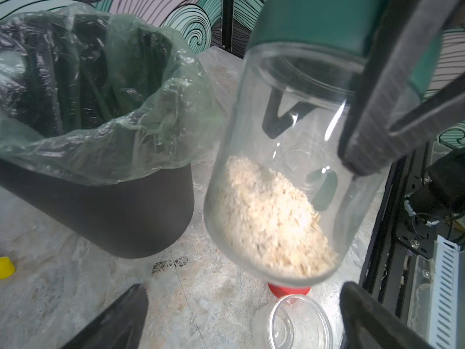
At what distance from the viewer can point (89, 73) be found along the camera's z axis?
258 millimetres

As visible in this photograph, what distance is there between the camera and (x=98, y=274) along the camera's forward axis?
31.0 centimetres

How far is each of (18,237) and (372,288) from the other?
59.2 cm

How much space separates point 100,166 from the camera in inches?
5.69

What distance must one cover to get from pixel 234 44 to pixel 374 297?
85.5 cm

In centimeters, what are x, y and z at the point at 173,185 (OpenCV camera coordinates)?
(-6.9, 1.3, 23.5)

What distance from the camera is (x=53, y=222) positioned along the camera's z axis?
13.88 inches

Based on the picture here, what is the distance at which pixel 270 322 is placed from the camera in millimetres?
284

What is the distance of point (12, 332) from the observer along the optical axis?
10.57 inches

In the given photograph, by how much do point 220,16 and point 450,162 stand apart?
79.5cm

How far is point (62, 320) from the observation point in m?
0.277

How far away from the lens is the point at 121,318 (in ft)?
0.244

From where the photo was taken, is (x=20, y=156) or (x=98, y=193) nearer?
(x=20, y=156)

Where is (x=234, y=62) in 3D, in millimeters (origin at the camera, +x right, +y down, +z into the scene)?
(10, -368, 696)

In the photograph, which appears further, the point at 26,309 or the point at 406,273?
the point at 406,273

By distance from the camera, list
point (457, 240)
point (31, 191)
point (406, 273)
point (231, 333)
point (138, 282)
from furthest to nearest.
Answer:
1. point (457, 240)
2. point (406, 273)
3. point (138, 282)
4. point (231, 333)
5. point (31, 191)

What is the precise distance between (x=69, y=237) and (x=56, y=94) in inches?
8.66
